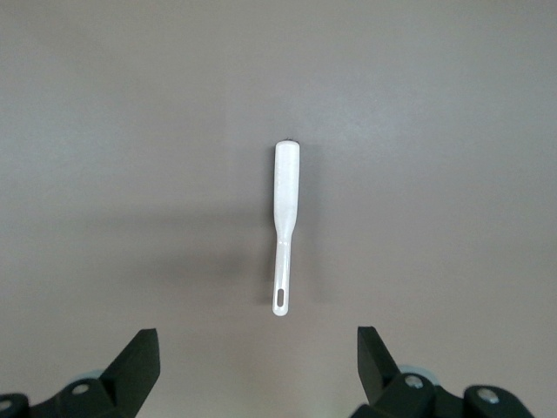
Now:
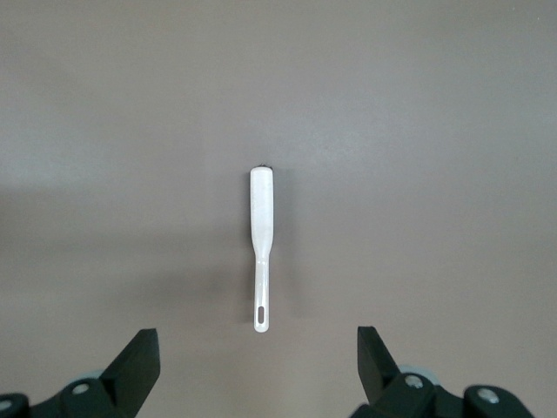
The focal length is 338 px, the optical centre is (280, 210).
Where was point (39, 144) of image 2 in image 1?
[55, 109]
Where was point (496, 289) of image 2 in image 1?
[533, 284]
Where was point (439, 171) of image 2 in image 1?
[479, 153]
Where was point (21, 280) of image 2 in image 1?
[36, 250]
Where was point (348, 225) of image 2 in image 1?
[377, 207]
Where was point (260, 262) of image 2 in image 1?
[282, 242]
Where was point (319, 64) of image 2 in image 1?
[356, 30]
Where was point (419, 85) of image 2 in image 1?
[465, 57]
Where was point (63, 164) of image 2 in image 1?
[80, 130]
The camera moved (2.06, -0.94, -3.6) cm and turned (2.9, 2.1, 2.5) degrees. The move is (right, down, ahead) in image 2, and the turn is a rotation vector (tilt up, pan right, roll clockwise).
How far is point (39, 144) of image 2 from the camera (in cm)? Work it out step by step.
In image 1: (55, 109)
Lens distortion: small
With the camera's turn undone = (55, 109) rotated by (-2.9, -2.1, -2.5) degrees = (36, 135)
Shift in y = 135 - 144 = -9 px, too small to triangulate
Depth: about 61.0 cm
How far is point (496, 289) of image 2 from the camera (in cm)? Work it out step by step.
In image 1: (533, 284)
Lens distortion: small
With the camera's turn undone = (533, 284) rotated by (-2.9, -2.1, -2.5) degrees = (520, 289)
Shift in x = 520 - 496 = 24 px
Pixels from centre = 520 - 280 = 240 px
Depth = (focal length * move right - pixels from centre * move ahead) / shift = (338 * 2.06 - 240 * (-3.6)) / 24 = (696.28 - (-864)) / 24 = 1560.28 / 24 = 65.0 cm
